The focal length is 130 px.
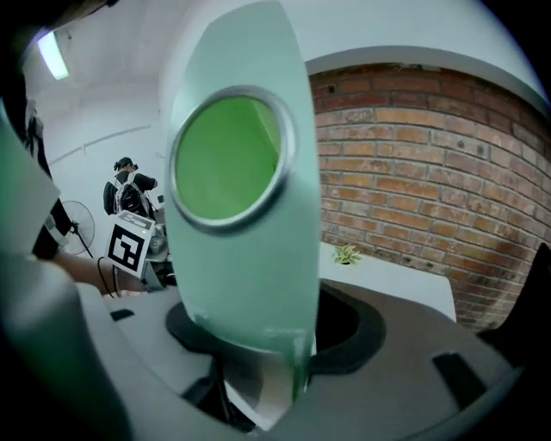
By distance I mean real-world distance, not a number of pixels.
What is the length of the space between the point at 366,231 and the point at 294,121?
1.911 feet

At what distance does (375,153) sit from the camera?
351 mm

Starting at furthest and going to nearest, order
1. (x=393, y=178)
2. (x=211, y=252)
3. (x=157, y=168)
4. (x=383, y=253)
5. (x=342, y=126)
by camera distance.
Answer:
1. (x=157, y=168)
2. (x=383, y=253)
3. (x=342, y=126)
4. (x=393, y=178)
5. (x=211, y=252)

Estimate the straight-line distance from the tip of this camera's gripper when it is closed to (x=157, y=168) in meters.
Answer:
2.719

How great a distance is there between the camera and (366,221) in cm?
46.2

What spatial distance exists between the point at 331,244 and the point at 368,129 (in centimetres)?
51.9

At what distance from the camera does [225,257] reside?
0.155ft

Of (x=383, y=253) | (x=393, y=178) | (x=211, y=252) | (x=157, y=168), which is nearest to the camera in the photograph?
(x=211, y=252)

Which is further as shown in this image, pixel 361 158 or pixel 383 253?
pixel 383 253

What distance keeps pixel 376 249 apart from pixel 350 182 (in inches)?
12.26

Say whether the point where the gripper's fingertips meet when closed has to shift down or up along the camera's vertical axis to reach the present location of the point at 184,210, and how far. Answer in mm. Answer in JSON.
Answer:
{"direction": "up", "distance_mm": 55}

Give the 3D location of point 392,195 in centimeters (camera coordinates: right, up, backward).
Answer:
(41.4, 7.5, -36.2)

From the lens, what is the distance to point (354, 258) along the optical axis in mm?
370

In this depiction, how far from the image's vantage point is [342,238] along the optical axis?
563 millimetres

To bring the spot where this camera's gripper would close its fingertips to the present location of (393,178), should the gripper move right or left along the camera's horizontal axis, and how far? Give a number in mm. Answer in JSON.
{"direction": "right", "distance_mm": 410}

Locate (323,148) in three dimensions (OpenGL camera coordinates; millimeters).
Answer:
(193, 270, -465)

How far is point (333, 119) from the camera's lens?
1.277ft

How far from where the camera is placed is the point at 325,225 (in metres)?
0.600

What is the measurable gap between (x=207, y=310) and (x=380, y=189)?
54.7 cm

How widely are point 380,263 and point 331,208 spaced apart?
30.2 cm

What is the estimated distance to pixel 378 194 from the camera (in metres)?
0.396

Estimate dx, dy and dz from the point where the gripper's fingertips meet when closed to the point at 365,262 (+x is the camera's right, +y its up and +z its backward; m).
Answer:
(0.352, -0.122, -0.313)

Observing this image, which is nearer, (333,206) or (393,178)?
(393,178)

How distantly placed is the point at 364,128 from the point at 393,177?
0.193m

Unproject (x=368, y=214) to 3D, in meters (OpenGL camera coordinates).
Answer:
(0.370, 0.005, -0.446)

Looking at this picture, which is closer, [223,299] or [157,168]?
[223,299]

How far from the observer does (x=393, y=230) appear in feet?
1.305
